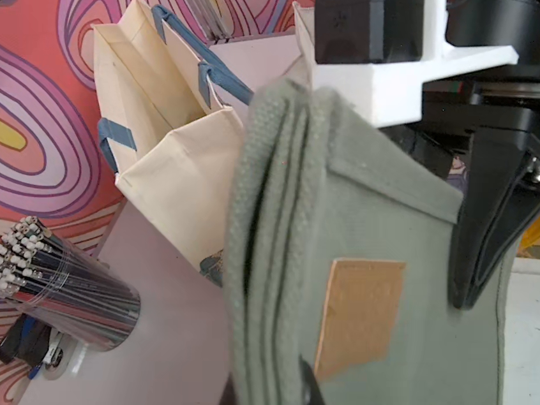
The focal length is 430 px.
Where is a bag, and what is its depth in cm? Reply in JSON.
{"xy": [172, 163], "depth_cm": 38.0}
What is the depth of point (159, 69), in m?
0.632
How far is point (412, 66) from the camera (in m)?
0.151
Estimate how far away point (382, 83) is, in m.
0.143
